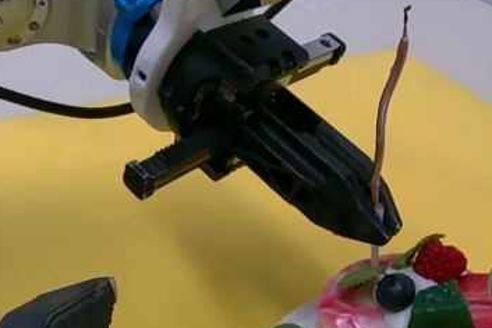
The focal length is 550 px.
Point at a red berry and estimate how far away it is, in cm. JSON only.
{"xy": [441, 263], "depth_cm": 20.6}
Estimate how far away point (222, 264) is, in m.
0.321
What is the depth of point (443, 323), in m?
0.190
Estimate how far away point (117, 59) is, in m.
0.251
